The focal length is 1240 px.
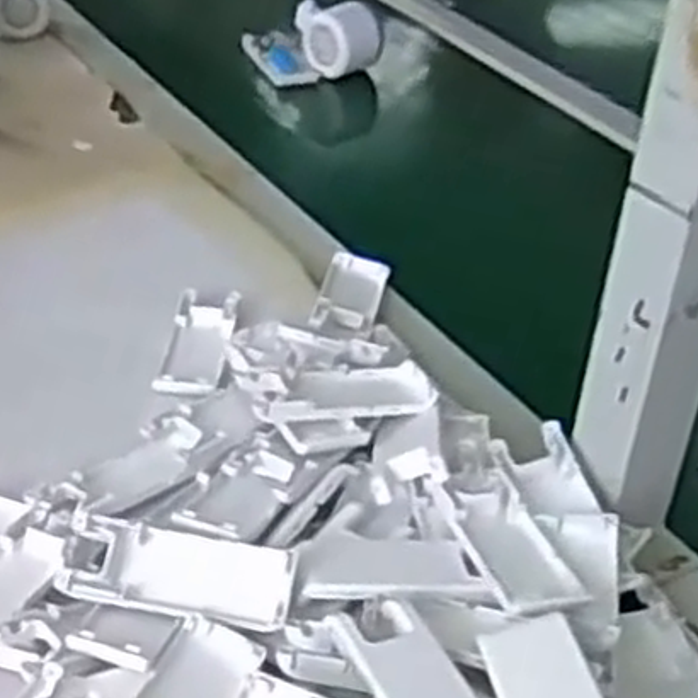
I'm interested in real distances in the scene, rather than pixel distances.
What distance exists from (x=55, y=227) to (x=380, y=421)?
34.7 centimetres

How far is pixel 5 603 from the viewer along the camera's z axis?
54.3cm

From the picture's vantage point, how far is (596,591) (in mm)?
568

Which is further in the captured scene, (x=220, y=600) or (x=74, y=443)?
(x=74, y=443)

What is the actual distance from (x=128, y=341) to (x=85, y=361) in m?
0.033

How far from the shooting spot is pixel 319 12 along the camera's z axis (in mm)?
1124

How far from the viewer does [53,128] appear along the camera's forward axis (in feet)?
3.347

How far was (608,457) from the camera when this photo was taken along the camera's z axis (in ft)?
2.040

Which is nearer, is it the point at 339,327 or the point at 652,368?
the point at 652,368

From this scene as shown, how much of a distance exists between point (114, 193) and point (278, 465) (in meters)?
0.394

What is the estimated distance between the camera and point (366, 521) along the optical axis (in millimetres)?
614

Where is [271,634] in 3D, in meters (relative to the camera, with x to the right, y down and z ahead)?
(-0.034, 0.125, 0.533)

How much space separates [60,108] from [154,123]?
0.087 meters

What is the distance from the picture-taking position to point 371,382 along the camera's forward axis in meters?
0.680

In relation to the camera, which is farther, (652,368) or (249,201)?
(249,201)

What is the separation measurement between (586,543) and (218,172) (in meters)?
0.488

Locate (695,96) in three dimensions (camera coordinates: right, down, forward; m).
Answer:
(0.139, -0.101, 0.525)

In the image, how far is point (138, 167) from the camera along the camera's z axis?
97.4 cm

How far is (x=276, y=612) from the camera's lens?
1.754ft

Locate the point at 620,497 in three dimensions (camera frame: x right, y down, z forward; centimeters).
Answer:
(13.5, 7.5, 62.4)

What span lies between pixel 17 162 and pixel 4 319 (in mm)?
250

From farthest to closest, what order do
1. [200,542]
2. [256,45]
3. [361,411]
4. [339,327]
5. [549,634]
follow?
1. [256,45]
2. [339,327]
3. [361,411]
4. [200,542]
5. [549,634]

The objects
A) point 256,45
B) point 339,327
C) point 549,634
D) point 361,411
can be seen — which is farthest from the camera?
point 256,45
